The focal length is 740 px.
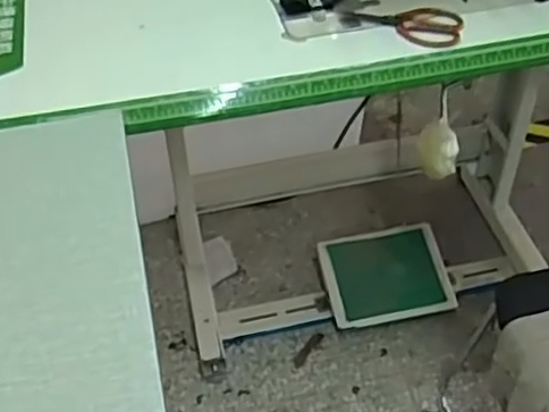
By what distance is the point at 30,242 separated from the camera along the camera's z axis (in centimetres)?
84.9

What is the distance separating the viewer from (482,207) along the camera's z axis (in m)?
1.80

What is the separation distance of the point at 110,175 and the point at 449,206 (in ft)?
3.61

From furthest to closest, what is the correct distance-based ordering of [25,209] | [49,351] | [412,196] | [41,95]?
[412,196] → [41,95] → [25,209] → [49,351]

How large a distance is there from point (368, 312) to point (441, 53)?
697mm

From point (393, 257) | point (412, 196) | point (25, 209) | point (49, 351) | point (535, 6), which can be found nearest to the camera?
point (49, 351)

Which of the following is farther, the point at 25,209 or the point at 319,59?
the point at 319,59

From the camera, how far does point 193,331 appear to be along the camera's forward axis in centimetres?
162.7

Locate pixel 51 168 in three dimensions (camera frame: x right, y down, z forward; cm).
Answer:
(-28.0, -4.7, 93.3)

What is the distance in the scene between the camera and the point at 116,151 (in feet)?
3.12

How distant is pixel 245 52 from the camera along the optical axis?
3.754 feet

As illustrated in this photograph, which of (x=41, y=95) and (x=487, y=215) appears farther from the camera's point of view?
(x=487, y=215)

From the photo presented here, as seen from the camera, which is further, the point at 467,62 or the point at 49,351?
the point at 467,62

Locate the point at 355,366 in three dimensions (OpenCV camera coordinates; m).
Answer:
(0.173, 0.340, 1.581)

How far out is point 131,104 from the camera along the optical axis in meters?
1.06

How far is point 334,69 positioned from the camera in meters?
1.09

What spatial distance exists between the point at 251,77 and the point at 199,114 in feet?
0.31

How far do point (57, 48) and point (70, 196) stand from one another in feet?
1.21

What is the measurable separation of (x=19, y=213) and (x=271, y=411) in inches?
31.98

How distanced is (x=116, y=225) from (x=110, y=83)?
1.070 feet

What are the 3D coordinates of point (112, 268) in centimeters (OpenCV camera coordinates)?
(-17.7, 6.8, 81.8)

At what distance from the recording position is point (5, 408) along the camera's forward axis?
2.301ft

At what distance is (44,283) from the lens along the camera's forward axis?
31.83 inches
